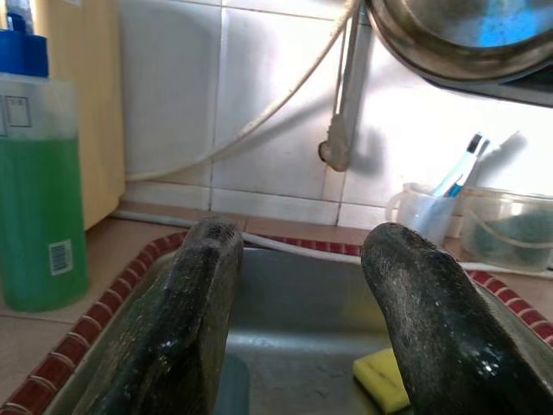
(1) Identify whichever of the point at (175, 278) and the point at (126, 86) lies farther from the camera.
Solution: point at (126, 86)
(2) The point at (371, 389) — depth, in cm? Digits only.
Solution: 41.6
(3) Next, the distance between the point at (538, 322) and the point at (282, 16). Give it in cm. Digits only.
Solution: 44.4
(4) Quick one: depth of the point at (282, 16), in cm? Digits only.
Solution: 43.8
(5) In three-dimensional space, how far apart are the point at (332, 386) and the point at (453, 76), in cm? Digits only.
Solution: 41.0
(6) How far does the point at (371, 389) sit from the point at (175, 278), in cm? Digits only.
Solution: 42.7
